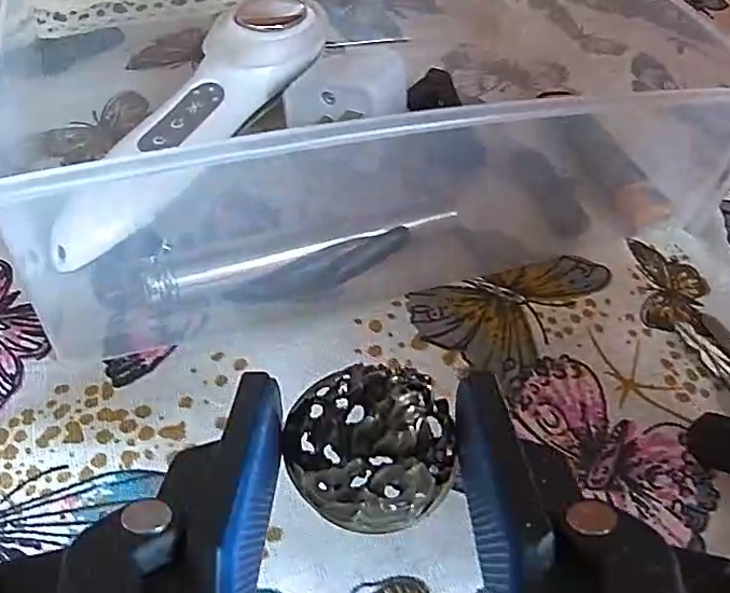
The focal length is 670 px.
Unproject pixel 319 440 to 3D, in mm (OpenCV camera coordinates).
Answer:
(-8, 25, 113)

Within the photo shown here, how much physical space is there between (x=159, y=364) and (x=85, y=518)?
0.164 ft

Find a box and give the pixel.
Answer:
(371, 99)

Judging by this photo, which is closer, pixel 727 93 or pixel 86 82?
pixel 727 93

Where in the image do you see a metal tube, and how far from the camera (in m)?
(262,263), 0.174 m

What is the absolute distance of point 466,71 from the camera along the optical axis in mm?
303

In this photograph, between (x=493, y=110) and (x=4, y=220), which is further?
(x=493, y=110)

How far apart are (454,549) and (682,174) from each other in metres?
0.155

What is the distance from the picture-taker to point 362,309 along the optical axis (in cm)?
20.4

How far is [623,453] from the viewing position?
18.5cm

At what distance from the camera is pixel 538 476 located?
0.305 ft

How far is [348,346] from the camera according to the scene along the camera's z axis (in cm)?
19.6

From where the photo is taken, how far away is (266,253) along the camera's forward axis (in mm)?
172

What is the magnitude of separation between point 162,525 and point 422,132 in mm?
108

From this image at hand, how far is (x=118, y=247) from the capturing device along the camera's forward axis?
0.149 metres

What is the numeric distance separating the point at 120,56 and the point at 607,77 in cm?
22.8

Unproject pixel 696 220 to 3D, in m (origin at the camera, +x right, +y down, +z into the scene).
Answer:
(0.141, -0.030, 0.256)

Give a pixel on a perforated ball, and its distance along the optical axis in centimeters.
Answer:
(371, 455), 11.0 centimeters

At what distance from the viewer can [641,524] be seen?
7.7 centimetres
